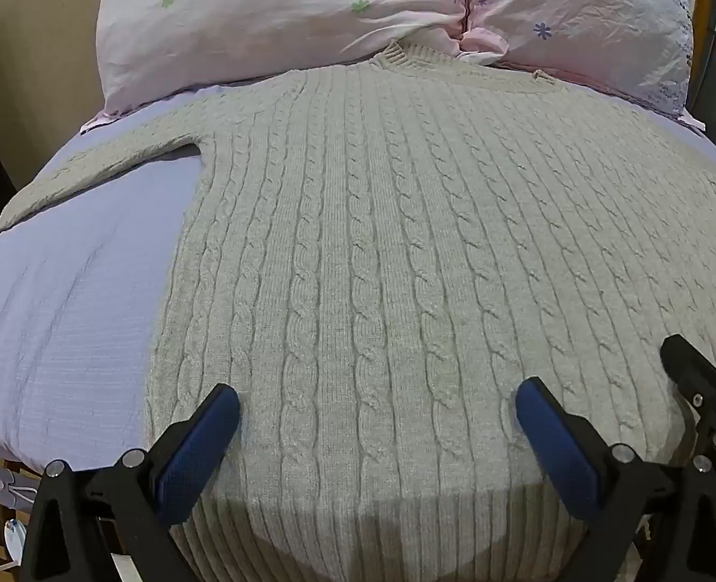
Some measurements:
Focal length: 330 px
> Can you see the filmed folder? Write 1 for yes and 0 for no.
0
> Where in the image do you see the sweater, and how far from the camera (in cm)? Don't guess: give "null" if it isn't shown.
379,263, 13.7 cm
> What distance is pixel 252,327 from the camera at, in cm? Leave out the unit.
12.2
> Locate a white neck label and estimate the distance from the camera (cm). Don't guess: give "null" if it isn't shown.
null
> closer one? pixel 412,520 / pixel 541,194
pixel 412,520
